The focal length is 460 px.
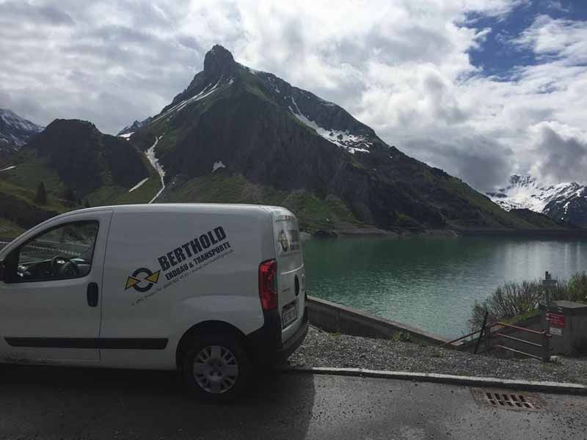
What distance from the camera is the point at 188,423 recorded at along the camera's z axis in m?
5.66

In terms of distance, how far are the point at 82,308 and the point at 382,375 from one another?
461 cm

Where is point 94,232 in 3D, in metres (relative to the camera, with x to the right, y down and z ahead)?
(-2.88, 0.18, 6.66)

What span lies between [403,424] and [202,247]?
3426 mm

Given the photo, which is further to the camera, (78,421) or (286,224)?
(286,224)

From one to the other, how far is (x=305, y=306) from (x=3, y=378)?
4840 mm

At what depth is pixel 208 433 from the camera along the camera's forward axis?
539 cm

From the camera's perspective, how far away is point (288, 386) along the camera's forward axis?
6.95m

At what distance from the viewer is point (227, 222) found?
6.36 metres

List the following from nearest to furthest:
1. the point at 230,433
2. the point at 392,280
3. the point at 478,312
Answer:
the point at 230,433 → the point at 478,312 → the point at 392,280

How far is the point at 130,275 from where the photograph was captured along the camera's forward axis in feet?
20.9

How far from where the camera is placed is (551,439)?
210 inches

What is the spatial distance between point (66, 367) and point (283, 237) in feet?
14.2

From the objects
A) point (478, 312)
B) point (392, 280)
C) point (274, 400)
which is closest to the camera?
point (274, 400)

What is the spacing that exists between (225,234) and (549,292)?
874cm

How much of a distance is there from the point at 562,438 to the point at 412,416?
1.70 m

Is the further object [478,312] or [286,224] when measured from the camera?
[478,312]

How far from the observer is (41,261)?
6.99 metres

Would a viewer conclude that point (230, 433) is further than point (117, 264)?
No

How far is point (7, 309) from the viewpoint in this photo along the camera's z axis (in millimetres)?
6695

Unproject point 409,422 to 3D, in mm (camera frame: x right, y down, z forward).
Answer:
(1454, 2528, 5758)

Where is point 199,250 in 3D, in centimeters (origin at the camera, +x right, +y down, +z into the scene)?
(-129, 42, 629)

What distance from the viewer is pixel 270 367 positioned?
6137 millimetres
